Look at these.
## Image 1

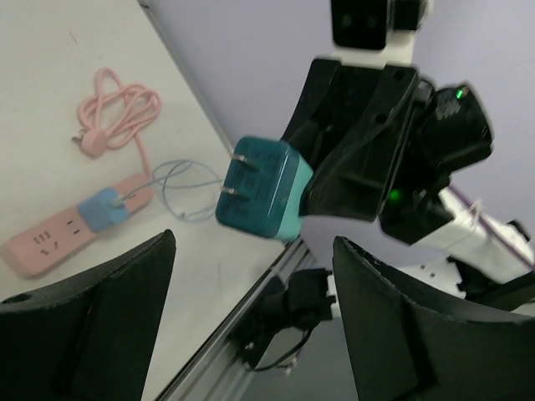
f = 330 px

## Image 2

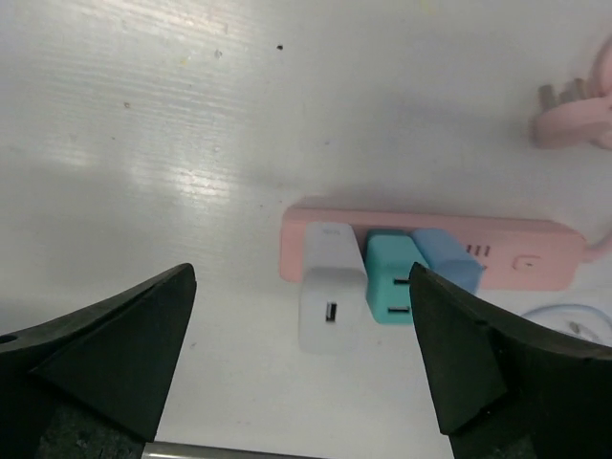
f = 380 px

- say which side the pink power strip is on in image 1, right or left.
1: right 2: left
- 2: left
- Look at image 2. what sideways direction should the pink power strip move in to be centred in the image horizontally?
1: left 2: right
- 1: left
